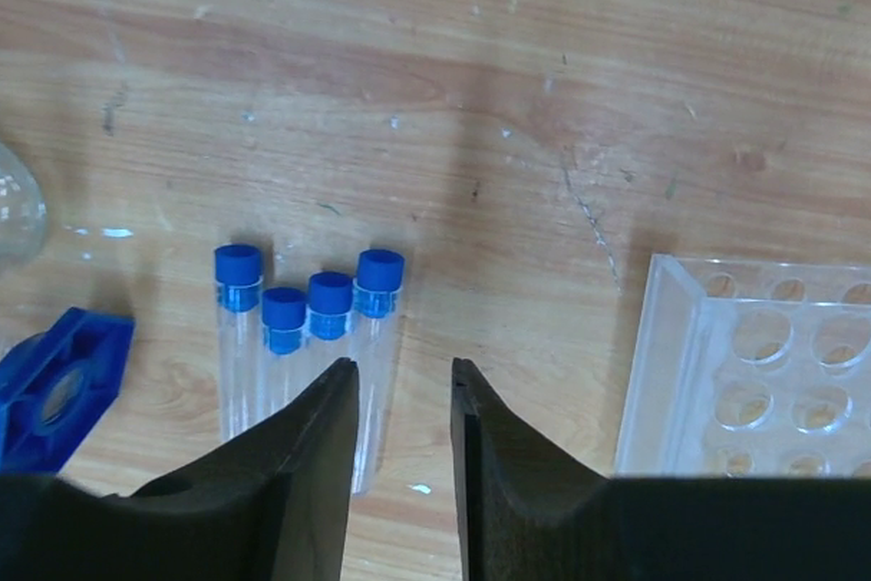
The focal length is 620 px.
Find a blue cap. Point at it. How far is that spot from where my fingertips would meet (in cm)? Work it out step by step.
Where the fingertips would meet: pixel (404, 375), depth ≈ 14.9 cm
Blue cap: pixel (382, 263), depth ≈ 17.0 cm
Forward = object depth - fingertip depth = 17.0 - 14.9 = 2.1 cm
Right of the fingertips ≈ -0.7 cm
Down from the fingertips ≈ -2.8 cm
Straight-line distance = √(forward² + right² + down²) = √(2.1² + (-0.7)² + (-2.8)²) = 3.6 cm
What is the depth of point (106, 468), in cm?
21.4
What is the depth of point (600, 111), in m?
0.158
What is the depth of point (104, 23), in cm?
15.8
